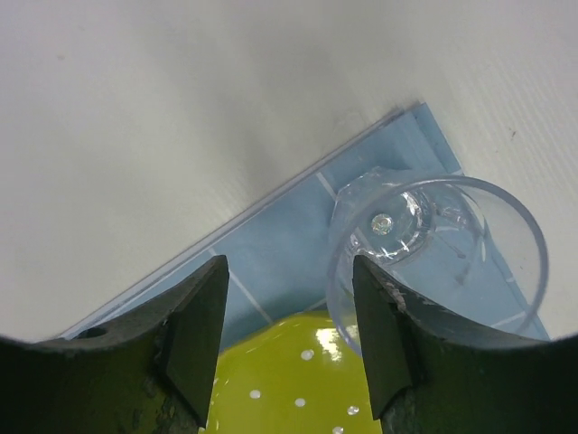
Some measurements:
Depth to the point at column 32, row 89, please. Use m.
I'd estimate 0.197 m.
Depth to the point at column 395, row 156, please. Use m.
I'd estimate 0.205 m.
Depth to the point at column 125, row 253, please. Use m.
I'd estimate 0.224 m.
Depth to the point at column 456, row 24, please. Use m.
I'd estimate 0.187 m.
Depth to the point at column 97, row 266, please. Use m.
I'd estimate 0.226 m.
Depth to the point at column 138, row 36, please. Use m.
I'd estimate 0.189 m.
